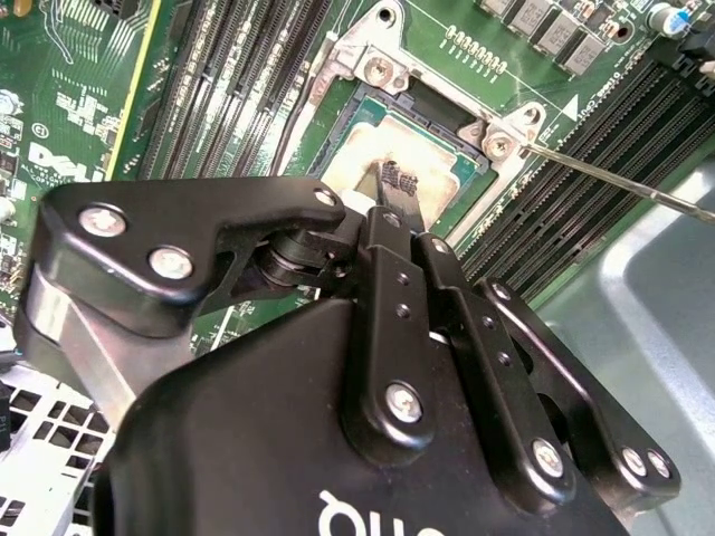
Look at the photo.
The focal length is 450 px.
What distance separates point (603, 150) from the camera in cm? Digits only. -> 15.2
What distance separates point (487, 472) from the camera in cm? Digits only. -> 7.4
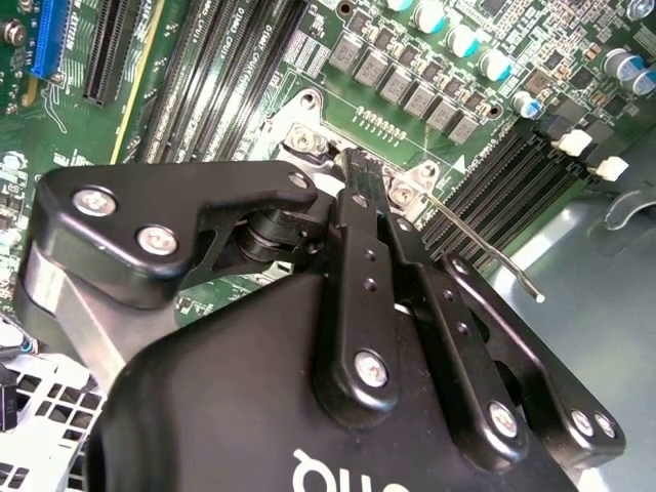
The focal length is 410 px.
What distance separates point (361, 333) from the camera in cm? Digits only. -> 7.5
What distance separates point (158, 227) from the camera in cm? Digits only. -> 7.7
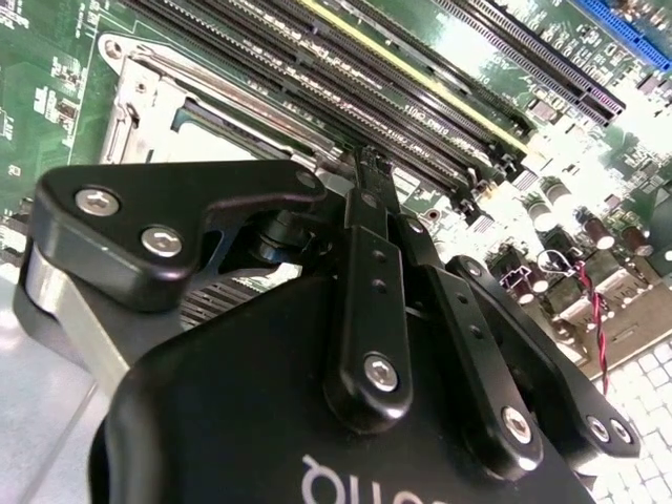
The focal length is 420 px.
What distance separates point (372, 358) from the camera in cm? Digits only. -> 7.0
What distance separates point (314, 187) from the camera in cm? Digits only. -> 12.0
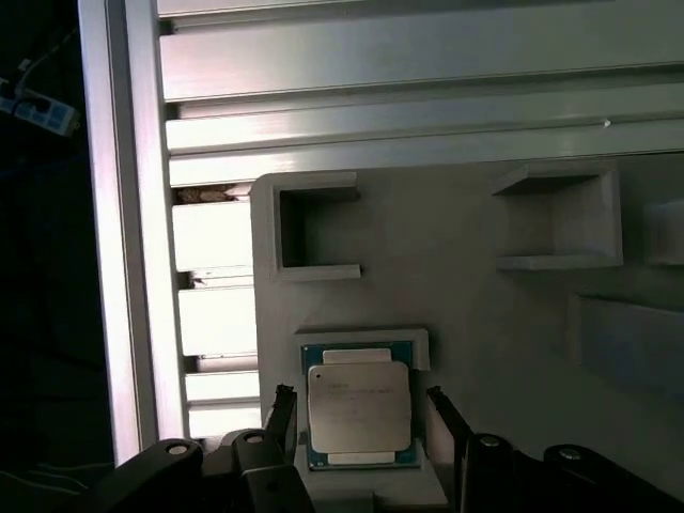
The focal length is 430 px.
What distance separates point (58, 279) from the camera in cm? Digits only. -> 103.2
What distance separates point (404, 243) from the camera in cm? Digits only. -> 19.1
